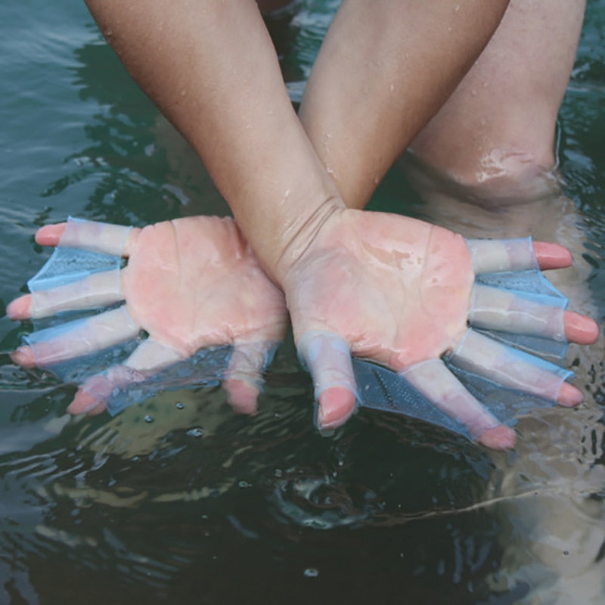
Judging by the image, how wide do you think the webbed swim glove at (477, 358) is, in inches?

About 4 inches.

